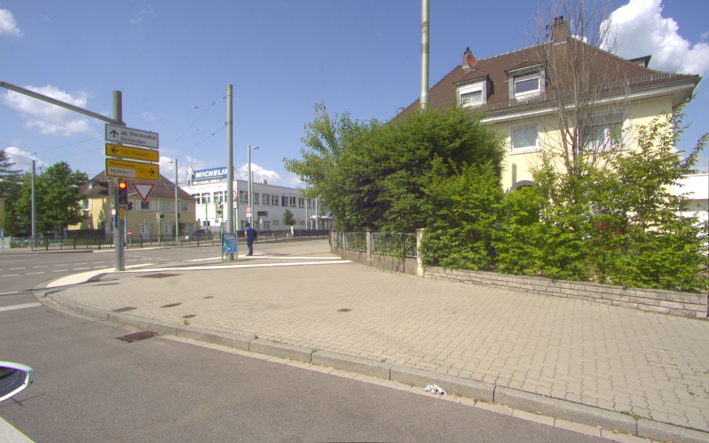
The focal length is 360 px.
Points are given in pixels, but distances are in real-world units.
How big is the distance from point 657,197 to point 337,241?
13211 mm

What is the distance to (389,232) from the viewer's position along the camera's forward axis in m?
11.3

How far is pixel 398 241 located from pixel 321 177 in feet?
20.3

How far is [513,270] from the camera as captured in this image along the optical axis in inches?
296

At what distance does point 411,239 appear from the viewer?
34.6ft

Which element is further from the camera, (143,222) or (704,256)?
(143,222)

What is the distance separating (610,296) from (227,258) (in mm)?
16306

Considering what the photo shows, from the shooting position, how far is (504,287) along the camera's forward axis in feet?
24.1

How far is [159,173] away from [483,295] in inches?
502

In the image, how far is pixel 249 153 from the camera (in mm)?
34296

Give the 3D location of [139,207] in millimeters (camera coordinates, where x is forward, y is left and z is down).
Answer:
(48452, 28776, -2642)

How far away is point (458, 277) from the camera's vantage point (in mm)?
8473

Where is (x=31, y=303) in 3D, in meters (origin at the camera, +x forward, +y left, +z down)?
(7.83, 6.98, 1.56)

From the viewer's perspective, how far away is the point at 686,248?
531 cm

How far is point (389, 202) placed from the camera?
10888 mm

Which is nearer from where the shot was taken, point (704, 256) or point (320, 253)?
point (704, 256)

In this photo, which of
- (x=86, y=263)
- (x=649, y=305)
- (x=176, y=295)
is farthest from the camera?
(x=86, y=263)

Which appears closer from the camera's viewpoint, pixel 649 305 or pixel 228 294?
pixel 649 305

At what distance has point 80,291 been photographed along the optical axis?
867 cm

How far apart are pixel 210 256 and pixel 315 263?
8.65 m

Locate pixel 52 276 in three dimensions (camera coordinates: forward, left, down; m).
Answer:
(11.92, 9.94, 1.52)

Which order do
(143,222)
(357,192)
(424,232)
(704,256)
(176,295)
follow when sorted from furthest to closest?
(143,222) > (357,192) > (424,232) > (176,295) > (704,256)

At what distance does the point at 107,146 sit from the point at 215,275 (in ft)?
20.7
